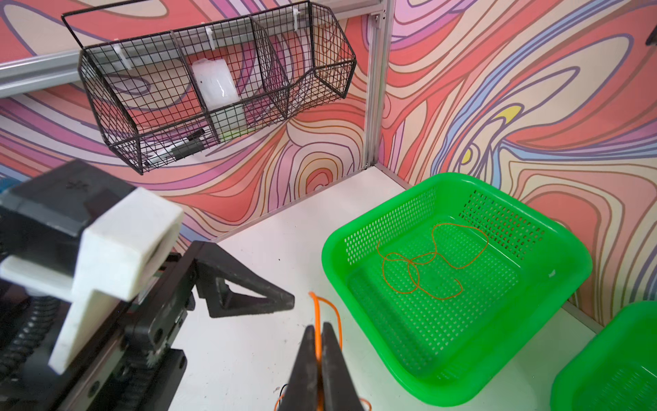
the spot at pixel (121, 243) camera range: 78 mm
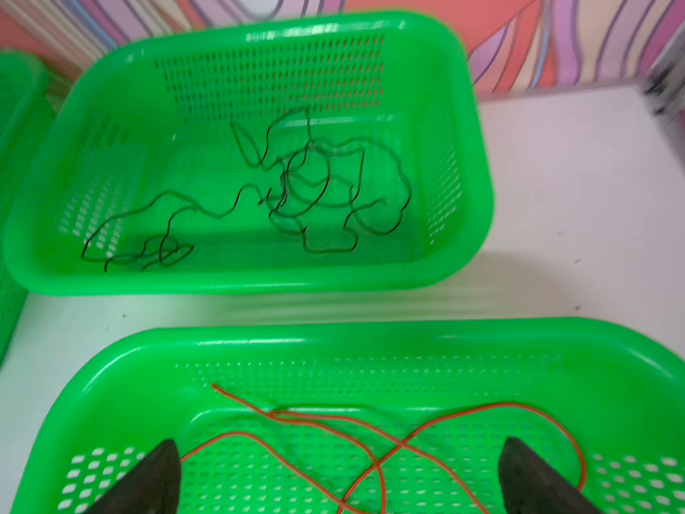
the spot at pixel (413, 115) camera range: 367 mm
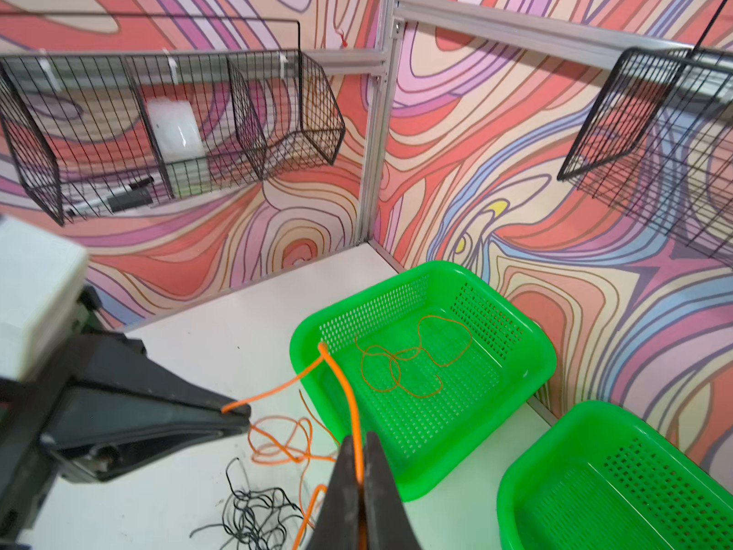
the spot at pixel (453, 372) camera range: 550 mm
